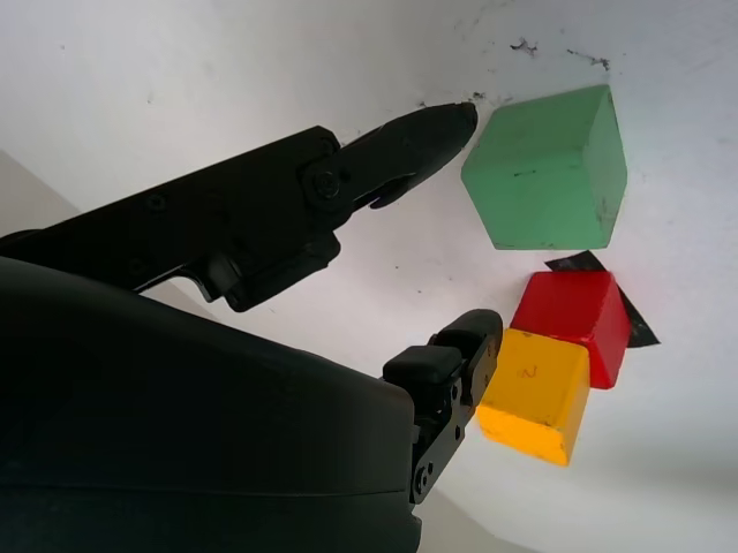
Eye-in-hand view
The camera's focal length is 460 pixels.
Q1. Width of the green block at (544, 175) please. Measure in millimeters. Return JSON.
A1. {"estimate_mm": 71}

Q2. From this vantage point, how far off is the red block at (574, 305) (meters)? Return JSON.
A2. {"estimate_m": 0.250}

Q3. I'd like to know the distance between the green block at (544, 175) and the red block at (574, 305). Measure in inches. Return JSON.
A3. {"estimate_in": 4.0}

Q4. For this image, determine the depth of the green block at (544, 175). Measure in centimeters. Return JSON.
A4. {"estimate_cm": 17.8}

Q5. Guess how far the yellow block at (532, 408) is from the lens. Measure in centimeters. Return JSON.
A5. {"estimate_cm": 21.9}

